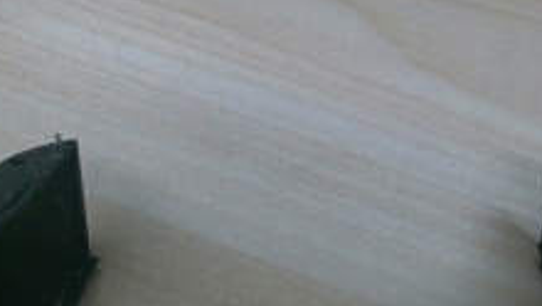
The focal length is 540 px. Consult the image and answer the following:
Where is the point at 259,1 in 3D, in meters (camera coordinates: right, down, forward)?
(-0.003, -0.037, 0.128)

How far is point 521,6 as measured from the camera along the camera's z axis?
0.417 ft

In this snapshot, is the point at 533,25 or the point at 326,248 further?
the point at 533,25

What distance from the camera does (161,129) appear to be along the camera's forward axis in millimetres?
112

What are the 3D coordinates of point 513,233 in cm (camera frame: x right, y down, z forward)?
(4.6, 1.5, 10.2)

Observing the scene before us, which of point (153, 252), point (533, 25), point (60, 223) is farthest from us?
point (533, 25)

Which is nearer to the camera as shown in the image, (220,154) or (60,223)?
(60,223)

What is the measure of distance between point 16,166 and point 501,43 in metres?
0.10

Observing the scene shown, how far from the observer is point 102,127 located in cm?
11.2

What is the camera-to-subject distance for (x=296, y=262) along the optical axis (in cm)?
10.0

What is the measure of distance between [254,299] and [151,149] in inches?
1.46

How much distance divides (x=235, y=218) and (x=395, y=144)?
36 millimetres

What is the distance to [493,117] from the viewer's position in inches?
4.47

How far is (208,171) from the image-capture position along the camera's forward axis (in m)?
0.11

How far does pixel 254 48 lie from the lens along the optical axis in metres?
0.12

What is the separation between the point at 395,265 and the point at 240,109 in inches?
1.75

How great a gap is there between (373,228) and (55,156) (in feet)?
0.19

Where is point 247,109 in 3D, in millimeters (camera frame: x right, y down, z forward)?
(-5, -9, 114)

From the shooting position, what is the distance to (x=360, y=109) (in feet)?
0.38

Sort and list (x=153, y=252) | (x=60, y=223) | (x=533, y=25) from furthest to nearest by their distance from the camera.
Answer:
(x=533, y=25) → (x=153, y=252) → (x=60, y=223)

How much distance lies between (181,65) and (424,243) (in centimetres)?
6.4

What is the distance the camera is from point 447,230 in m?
0.10

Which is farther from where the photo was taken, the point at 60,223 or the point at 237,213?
the point at 237,213
